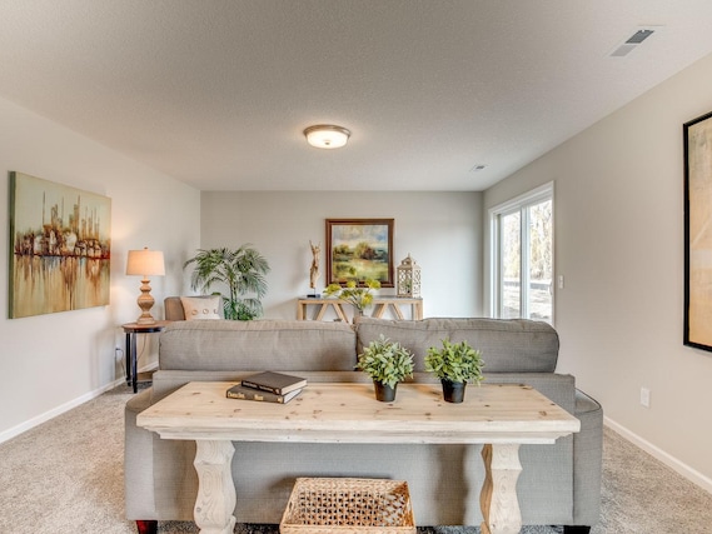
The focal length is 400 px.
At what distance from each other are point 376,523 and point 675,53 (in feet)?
8.72

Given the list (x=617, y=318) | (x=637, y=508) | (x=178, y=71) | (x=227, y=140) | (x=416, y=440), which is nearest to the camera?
(x=416, y=440)

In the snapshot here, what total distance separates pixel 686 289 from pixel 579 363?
50.7 inches

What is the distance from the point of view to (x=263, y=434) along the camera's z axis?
1254 mm

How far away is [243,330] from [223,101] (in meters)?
1.75

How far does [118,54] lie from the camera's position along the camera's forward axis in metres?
2.05

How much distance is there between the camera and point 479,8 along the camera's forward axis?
1.70 meters

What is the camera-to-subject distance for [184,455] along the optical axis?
1545 millimetres

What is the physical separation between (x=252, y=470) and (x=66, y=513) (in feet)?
3.34

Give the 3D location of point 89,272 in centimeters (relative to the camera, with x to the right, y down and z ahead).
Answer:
(-228, 4, 338)

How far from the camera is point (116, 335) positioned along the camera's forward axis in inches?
151

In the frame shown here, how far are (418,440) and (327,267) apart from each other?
4.66 m

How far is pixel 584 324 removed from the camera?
3236 mm

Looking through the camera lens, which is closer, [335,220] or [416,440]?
[416,440]

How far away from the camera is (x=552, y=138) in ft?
11.3

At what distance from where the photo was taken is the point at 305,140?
137 inches

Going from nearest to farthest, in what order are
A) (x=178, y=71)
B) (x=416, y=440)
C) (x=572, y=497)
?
(x=416, y=440) → (x=572, y=497) → (x=178, y=71)

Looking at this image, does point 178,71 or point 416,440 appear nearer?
point 416,440

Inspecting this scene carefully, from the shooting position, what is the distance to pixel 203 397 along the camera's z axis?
138 cm

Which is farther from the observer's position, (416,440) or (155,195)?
(155,195)

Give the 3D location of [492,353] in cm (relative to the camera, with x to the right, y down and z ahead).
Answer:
(55, 35, 161)

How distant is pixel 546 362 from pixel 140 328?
3.25 metres

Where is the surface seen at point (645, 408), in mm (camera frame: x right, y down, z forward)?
(1822, 891, 2525)
